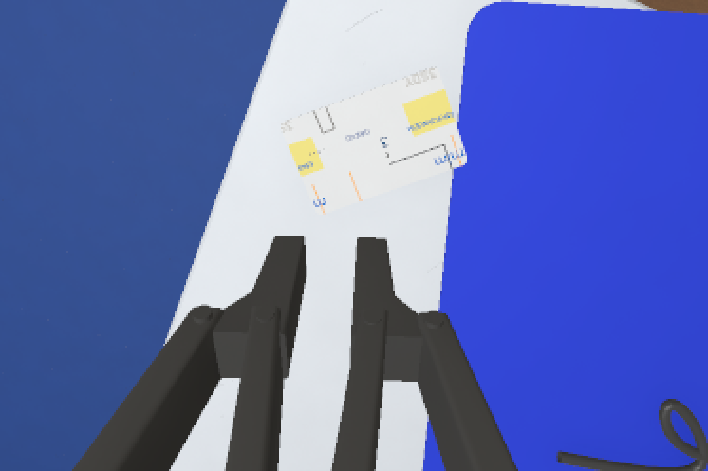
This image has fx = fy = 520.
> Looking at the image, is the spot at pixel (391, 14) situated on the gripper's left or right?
For the spot at pixel (391, 14), it's right.
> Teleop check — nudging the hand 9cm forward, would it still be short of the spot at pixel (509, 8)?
yes
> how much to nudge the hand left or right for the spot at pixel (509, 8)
7.9cm right, approximately.
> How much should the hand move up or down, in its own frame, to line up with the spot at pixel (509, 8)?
Approximately 4.2cm up.
